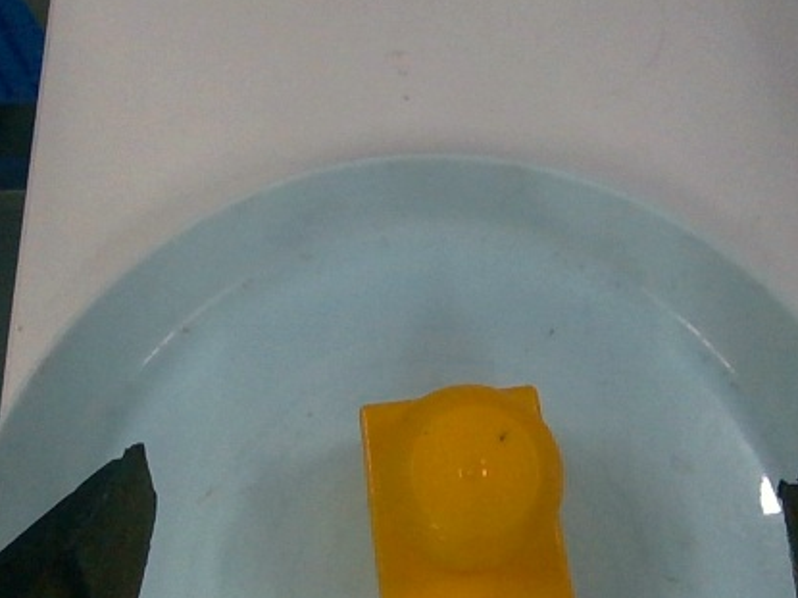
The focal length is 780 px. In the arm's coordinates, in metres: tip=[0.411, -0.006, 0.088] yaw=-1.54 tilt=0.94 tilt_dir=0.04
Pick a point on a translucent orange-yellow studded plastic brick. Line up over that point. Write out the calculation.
Translucent orange-yellow studded plastic brick: at (483, 585)
Going straight down, the gripper lands at: (460, 498)
Offset right in the picture ≈ 0.004 m
Offset up in the picture ≈ -0.011 m
Picture right, in the arm's axes = (cos(yaw), sin(yaw)) = (cos(-1.54), sin(-1.54)) = (0.031, -1.000)
Picture up, in the arm's axes = (-sin(yaw), cos(yaw)) = (1.000, 0.031)
Move = offset right × picture right + offset up × picture up = 0.004 × (0.031, -1.000) + (-0.011) × (1.000, 0.031) = (-0.011, -0.004) m
New position = tip + move = (0.411, -0.006) + (-0.011, -0.004) = (0.400, -0.010) m
Distance to move = √((-0.011)² + (-0.004)²) = 0.012 m
Lined up to begin with (within 0.02 m)? 0.012 < 0.02, so yes
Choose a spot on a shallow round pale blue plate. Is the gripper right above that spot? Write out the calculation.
Shallow round pale blue plate: at (229, 393)
Going straight down, the gripper lands at: (460, 498)
Offset right in the picture ≈ -0.045 m
Offset up in the picture ≈ 0.032 m
Picture right, in the arm's axes = (cos(yaw), sin(yaw)) = (cos(-1.54), sin(-1.54)) = (0.031, -1.000)
Picture up, in the arm's axes = (-sin(yaw), cos(yaw)) = (1.000, 0.031)
Move = offset right × picture right + offset up × picture up = -0.045 × (0.031, -1.000) + 0.032 × (1.000, 0.031) = (0.031, 0.046) m
New position = tip + move = (0.411, -0.006) + (0.031, 0.046) = (0.442, 0.040) m
Distance to move = √(0.031² + 0.046²) = 0.055 m
Lined up (within 0.02 m)? 0.055 ≥ 0.02, so no
